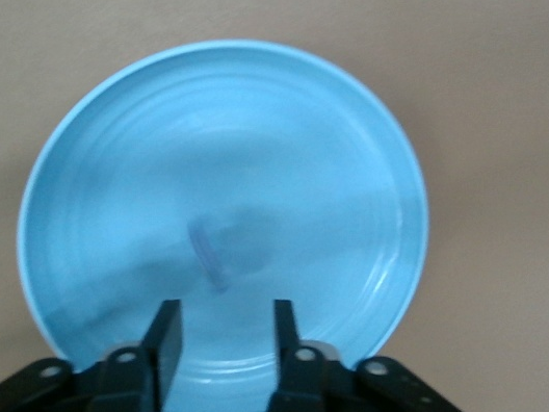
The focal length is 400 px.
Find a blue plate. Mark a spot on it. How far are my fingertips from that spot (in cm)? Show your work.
Where the fingertips would meet: at (226, 322), depth: about 16.4 cm
Blue plate: at (229, 124), depth: about 20.2 cm
Forward = object depth - fingertip depth = 20.2 - 16.4 = 3.8 cm
Right of the fingertips: about -0.1 cm
Down from the fingertips: about -8.5 cm
Straight-line distance = sqrt(forward^2 + right^2 + down^2) = sqrt(3.8^2 + (-0.1)^2 + (-8.5)^2) = 9.3 cm
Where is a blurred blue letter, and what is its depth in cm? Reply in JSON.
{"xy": [210, 253], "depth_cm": 21.4}
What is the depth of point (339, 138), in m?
0.206
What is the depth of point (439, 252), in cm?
24.2
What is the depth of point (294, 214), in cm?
21.6
